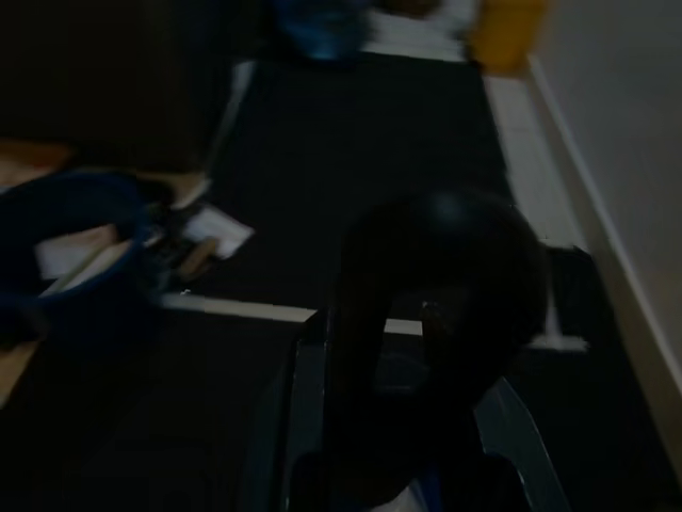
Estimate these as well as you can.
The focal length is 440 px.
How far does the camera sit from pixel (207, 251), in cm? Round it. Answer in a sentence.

The depth of pixel (207, 251) is 102cm.

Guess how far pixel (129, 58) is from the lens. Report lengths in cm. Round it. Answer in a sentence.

Pixel (129, 58) has a depth from the camera of 93cm.

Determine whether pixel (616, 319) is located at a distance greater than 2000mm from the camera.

nope

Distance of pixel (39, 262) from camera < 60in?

yep

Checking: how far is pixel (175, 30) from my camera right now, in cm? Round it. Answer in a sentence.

In camera coordinates, pixel (175, 30) has a depth of 98cm.

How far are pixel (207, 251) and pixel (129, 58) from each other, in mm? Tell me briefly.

Straight-line distance, pixel (207, 251) to pixel (129, 58): 443mm.

